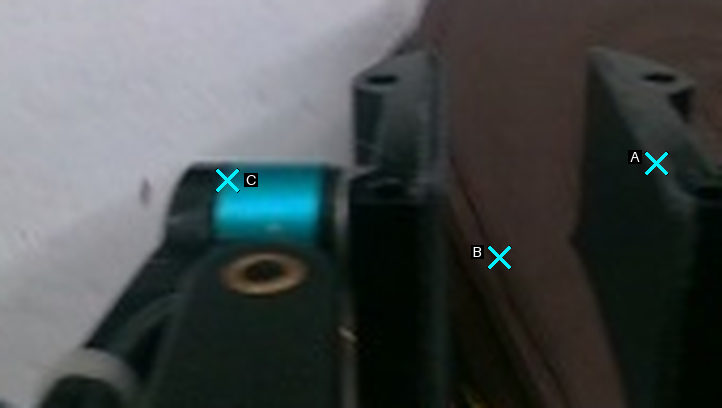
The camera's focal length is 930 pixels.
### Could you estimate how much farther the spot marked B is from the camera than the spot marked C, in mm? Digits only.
38

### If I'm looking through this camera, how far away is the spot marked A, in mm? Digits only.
85

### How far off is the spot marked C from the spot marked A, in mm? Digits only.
40

